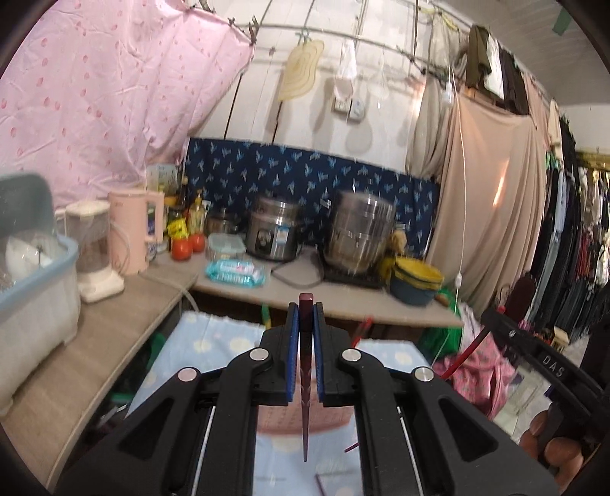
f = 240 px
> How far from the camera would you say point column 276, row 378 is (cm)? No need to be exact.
7 centimeters
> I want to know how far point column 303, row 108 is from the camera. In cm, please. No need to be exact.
117 centimeters
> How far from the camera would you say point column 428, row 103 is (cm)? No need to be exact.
107 centimeters
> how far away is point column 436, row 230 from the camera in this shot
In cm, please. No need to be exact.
115 centimeters
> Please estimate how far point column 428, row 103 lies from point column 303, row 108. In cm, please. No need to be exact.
76 centimeters
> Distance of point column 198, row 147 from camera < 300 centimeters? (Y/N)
Y
